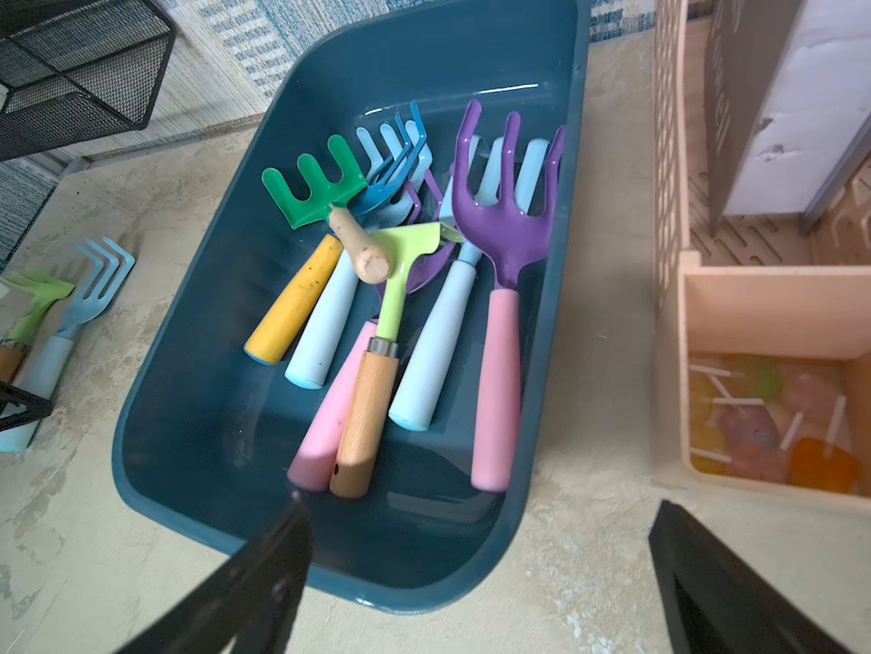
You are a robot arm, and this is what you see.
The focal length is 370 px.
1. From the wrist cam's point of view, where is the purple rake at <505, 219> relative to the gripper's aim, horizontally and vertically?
0.012 m right; 0.038 m up
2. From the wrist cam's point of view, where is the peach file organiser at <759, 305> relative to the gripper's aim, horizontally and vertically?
0.102 m right; 0.033 m up
